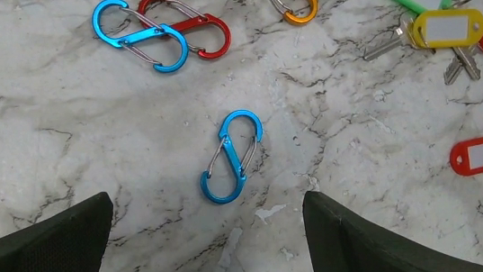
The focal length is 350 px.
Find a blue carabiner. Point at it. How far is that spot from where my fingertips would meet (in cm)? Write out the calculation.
Where the fingertips would meet: at (207, 200), depth: about 14.9 cm
Blue carabiner: at (237, 167), depth: about 18.7 cm
Ahead = object depth - fingertip depth = 18.7 - 14.9 = 3.8 cm
Right of the fingertips: about 1.4 cm
Down from the fingertips: about -1.3 cm
Total distance = sqrt(ahead^2 + right^2 + down^2) = sqrt(3.8^2 + 1.4^2 + (-1.3)^2) = 4.3 cm
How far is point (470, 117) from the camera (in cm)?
22.4
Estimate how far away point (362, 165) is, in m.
0.207
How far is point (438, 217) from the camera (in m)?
0.215
